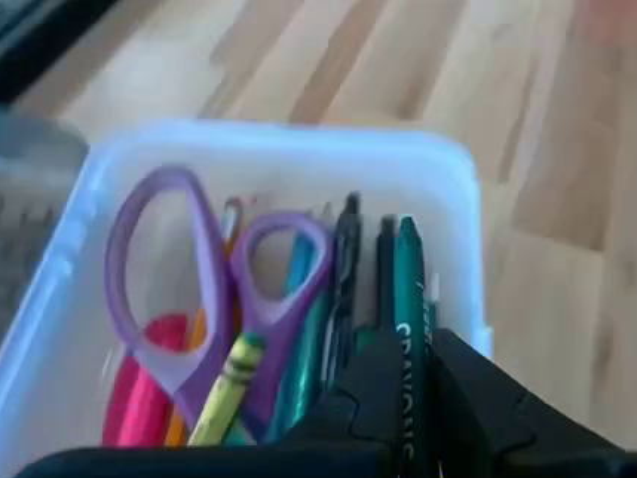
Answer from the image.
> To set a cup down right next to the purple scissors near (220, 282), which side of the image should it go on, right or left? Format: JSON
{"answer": "left"}
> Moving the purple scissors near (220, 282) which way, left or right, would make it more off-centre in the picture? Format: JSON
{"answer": "left"}
